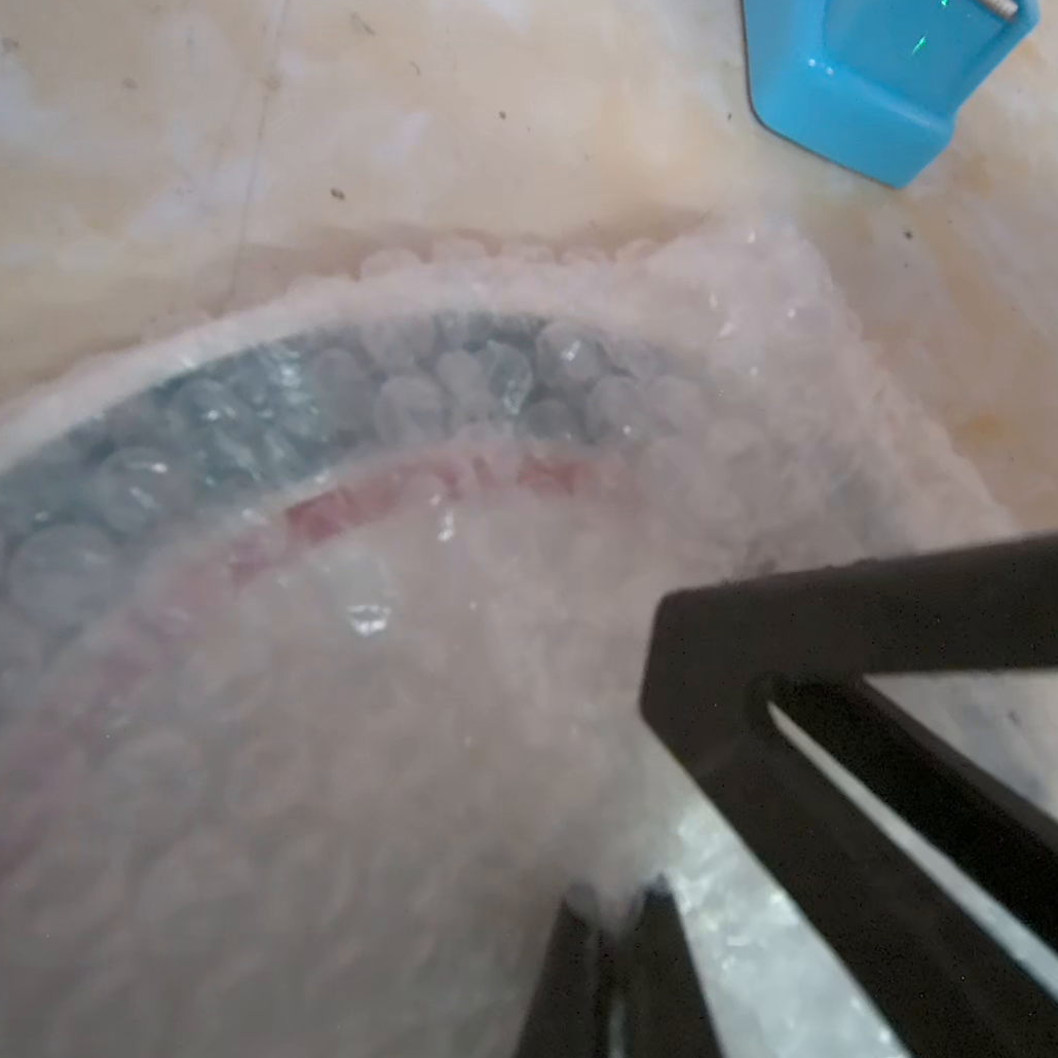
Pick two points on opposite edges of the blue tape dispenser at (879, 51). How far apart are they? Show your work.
Real span ≈ 5.7 cm
Edges: (746, 51), (1013, 51)
Apparent span = 1013 − 746 = 267 px
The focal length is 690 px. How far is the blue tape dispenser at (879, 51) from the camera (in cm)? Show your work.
Distance = focal length × real span / apparent span = 690 × 5.7 / 267 = 14.7 cm
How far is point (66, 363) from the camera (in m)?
0.09
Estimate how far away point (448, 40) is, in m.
0.13
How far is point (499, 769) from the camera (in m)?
0.10
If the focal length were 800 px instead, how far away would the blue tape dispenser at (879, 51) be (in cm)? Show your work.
Distance = focal length × real span / apparent span = 800 × 5.7 / 267 = 17.1 cm
